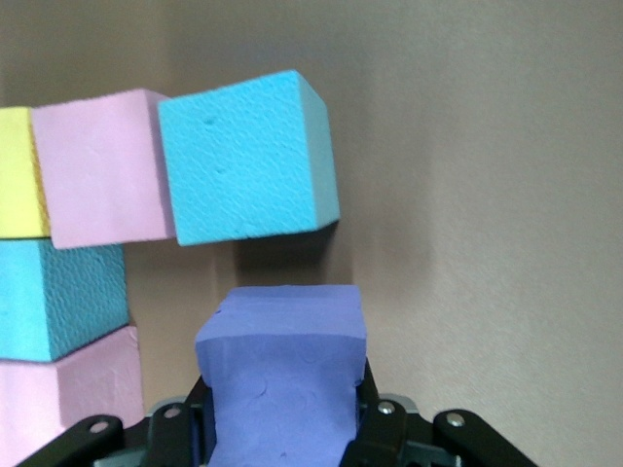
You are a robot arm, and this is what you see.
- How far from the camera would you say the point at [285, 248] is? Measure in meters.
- The point at [285, 248] sits about 0.207 meters away.
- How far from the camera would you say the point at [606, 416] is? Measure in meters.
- The point at [606, 416] sits about 0.181 meters away.
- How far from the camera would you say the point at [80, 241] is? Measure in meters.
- The point at [80, 241] sits about 0.166 meters away.
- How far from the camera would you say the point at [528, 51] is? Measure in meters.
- The point at [528, 51] sits about 0.173 meters away.
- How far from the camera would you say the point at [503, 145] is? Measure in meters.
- The point at [503, 145] sits about 0.179 meters away.
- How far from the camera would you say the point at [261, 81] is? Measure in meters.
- The point at [261, 81] sits about 0.139 meters away.
